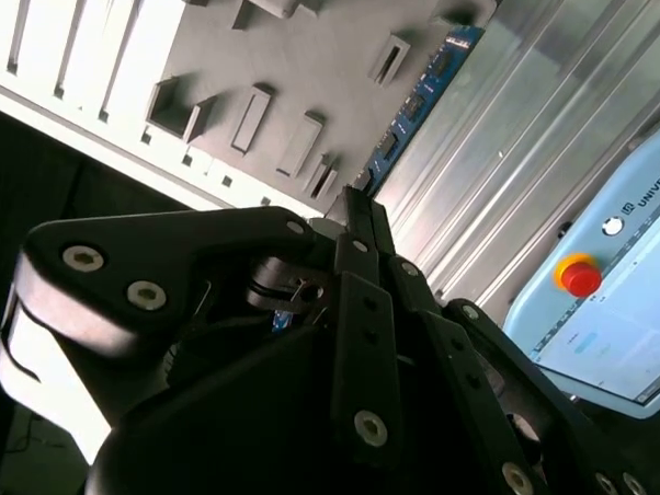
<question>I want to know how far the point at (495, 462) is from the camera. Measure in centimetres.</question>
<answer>Close to 6.9 centimetres.</answer>
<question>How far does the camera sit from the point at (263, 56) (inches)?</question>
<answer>Around 13.5 inches.</answer>
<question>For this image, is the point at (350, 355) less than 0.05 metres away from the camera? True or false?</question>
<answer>false</answer>
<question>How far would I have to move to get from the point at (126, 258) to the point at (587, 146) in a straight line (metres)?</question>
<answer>It comes to 0.401 metres.</answer>
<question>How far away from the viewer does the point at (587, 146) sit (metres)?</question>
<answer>Depth: 0.372 metres.</answer>
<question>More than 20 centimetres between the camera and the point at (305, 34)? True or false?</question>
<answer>true</answer>
